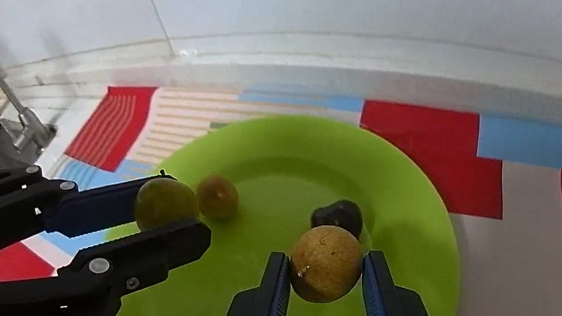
<question>Were this image turned on its side clockwise, would the green fruit at (163, 202) be shown below or above the brown round fruit at (328, 254)?</question>
<answer>Above.</answer>
<question>Which of the green fruit at (163, 202) or the brown round fruit at (328, 254) has the larger y coordinate if y increases downward in the image?</question>
<answer>The brown round fruit.</answer>
<question>For someone facing the camera, would it be right to tell them the brown round fruit at (328, 254) is on their right compared to the green fruit at (163, 202)?</question>
<answer>No.</answer>
